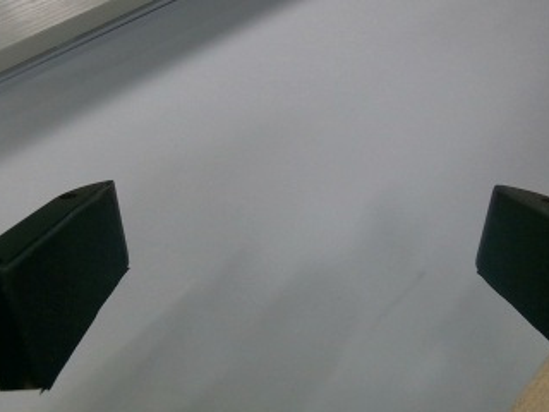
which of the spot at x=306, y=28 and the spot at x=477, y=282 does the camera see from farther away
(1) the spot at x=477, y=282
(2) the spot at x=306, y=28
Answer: (2) the spot at x=306, y=28
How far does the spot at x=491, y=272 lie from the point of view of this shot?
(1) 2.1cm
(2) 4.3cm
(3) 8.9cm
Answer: (3) 8.9cm
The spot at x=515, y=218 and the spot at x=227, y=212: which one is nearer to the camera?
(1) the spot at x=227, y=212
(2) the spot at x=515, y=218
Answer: (2) the spot at x=515, y=218
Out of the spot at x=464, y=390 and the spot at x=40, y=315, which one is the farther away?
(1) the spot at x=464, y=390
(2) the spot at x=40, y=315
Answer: (1) the spot at x=464, y=390
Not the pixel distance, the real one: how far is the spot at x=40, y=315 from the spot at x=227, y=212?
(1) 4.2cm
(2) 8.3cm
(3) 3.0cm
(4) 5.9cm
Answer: (2) 8.3cm
